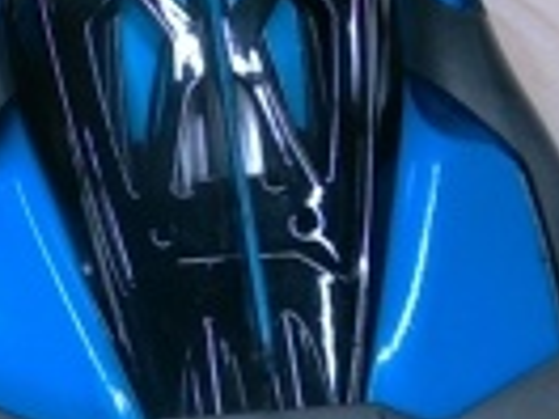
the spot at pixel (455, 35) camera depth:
10 cm
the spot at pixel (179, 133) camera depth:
8 cm
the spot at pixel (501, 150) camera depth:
8 cm
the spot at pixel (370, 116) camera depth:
9 cm
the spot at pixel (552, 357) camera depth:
7 cm
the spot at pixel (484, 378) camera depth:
7 cm
